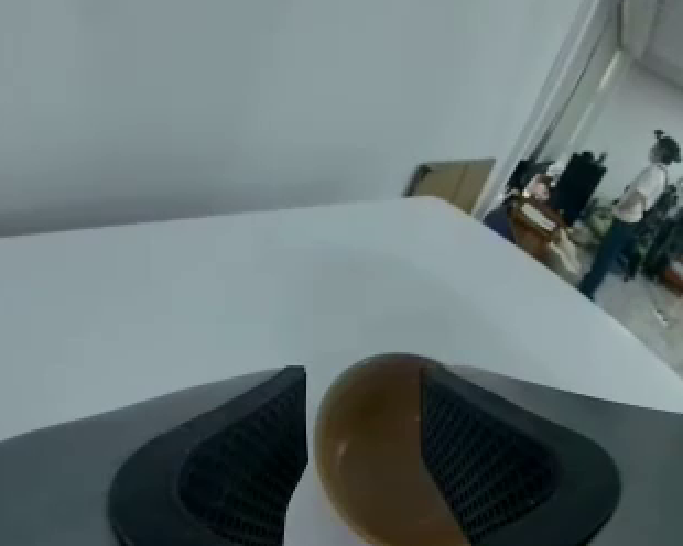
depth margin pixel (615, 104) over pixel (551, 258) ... 0.83 metres
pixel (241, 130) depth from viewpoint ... 0.41 metres
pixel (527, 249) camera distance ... 2.00 metres
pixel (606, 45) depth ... 2.36 metres
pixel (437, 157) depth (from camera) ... 0.86 metres
